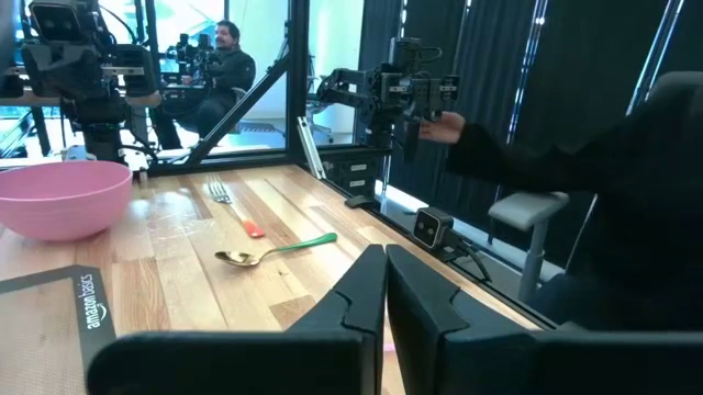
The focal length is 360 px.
The correct sideways move for the gripper to avoid the bowl at column 42, row 212 is to the right.
Horizontal side of the fingertips where the green handle at column 331, row 237 appears: left
